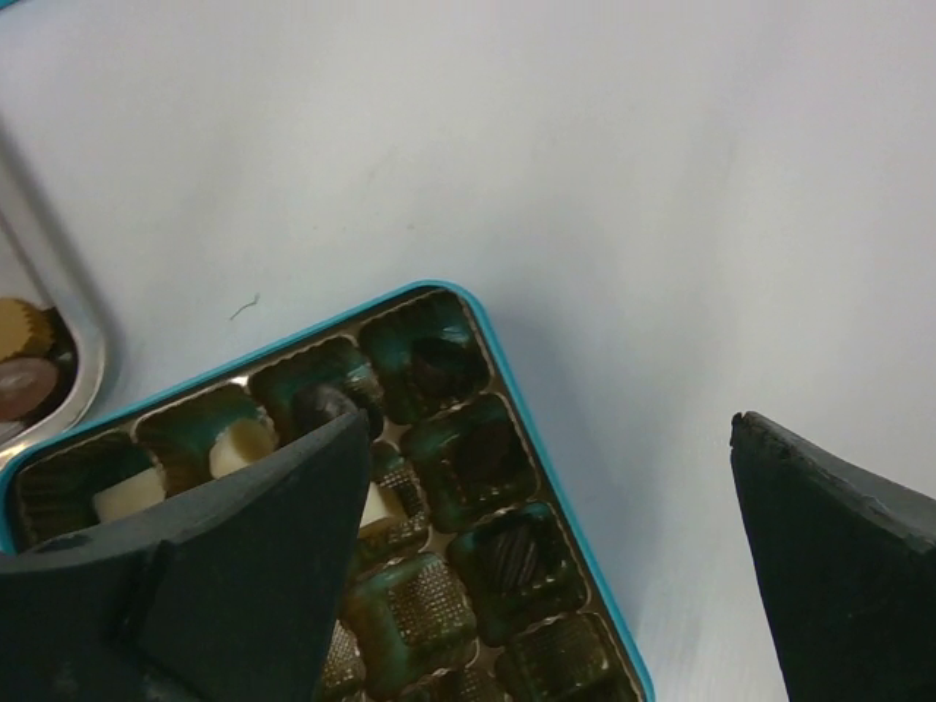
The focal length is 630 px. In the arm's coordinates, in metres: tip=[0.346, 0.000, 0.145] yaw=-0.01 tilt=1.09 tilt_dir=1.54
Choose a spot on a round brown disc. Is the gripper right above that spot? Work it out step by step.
Round brown disc: pixel (13, 386)
Where the gripper would land: (539, 443)
Offset right in the image ≈ -0.218 m
Offset up in the image ≈ 0.024 m
Image right, in the arm's axes = (cos(yaw), sin(yaw)) = (cos(-0.01), sin(-0.01)) = (1.000, -0.010)
Image up, in the arm's axes = (-sin(yaw), cos(yaw)) = (0.010, 1.000)
Move = offset right · image right + offset up · image up = -0.218 · (1.000, -0.010) + 0.024 · (0.010, 1.000) = (-0.218, 0.026) m
New position = tip + move = (0.346, 0.000) + (-0.218, 0.026) = (0.128, 0.026) m
Distance to move = √((-0.218)² + 0.026²) = 0.220 m
Lined up (within 0.02 m)? 0.220 ≥ 0.02, so no
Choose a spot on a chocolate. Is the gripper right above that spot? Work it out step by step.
Chocolate: pixel (443, 364)
Where the gripper would land: (539, 443)
Offset right in the image ≈ -0.038 m
Offset up in the image ≈ 0.033 m
Image right, in the arm's axes = (cos(yaw), sin(yaw)) = (cos(-0.01), sin(-0.01)) = (1.000, -0.010)
Image up, in the arm's axes = (-sin(yaw), cos(yaw)) = (0.010, 1.000)
Move = offset right · image right + offset up · image up = -0.038 · (1.000, -0.010) + 0.033 · (0.010, 1.000) = (-0.038, 0.033) m
New position = tip + move = (0.346, 0.000) + (-0.038, 0.033) = (0.308, 0.033) m
Distance to move = √((-0.038)² + 0.033²) = 0.050 m
Lined up (within 0.02 m)? 0.050 ≥ 0.02, so no
